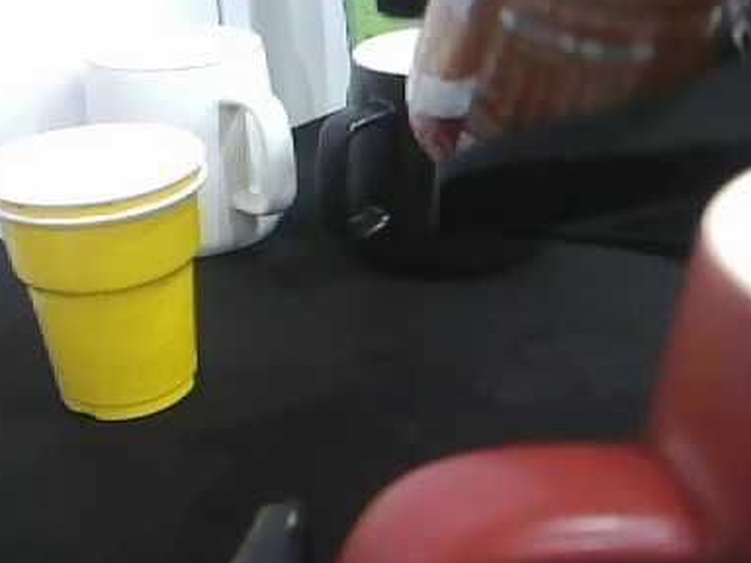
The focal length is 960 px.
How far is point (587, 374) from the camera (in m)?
0.33
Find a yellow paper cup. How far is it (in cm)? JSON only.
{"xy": [94, 202], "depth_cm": 28.1}
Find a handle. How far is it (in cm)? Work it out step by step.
Location: (339, 133)
Edge pixels: (322, 213), (364, 105)
Size in pixels = sqrt((364 - 322)^2 + (213 - 105)^2) = 116 px
Actual size ≈ 4.6 cm
Distance from the camera = focal length * actual size / size in pixels = 960 * 4.6 / 116 = 38.1 cm
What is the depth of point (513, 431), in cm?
30.2
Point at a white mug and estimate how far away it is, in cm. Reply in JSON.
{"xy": [194, 77], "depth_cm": 41.0}
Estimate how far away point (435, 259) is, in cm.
40.3
